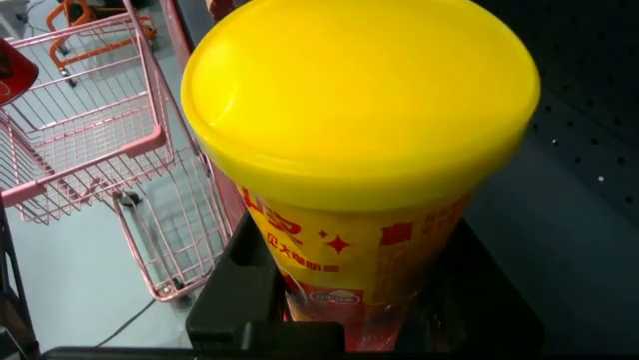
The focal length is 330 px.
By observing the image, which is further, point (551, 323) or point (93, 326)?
point (93, 326)

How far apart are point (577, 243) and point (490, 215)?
0.219 feet

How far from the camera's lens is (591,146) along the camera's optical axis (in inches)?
11.46

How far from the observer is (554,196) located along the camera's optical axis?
11.69 inches

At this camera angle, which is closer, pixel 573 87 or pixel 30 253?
pixel 573 87

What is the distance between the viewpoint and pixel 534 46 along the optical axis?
30.8cm

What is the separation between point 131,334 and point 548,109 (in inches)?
55.06

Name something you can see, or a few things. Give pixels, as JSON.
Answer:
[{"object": "pink wire cart", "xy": [90, 150]}]

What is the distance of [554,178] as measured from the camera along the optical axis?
12.19 inches

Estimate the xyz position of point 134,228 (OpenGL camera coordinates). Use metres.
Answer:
(-0.768, -0.199, -1.356)

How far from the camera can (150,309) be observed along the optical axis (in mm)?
1221

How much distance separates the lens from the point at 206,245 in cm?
126.5

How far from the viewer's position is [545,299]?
0.250 m

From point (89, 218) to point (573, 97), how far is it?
5.735ft

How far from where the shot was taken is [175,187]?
144.0 cm

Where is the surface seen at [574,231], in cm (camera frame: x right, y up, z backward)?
(21.3, -4.3, -27.5)

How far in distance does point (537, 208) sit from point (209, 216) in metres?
1.222

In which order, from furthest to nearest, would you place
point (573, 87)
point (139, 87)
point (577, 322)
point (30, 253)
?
1. point (139, 87)
2. point (30, 253)
3. point (573, 87)
4. point (577, 322)
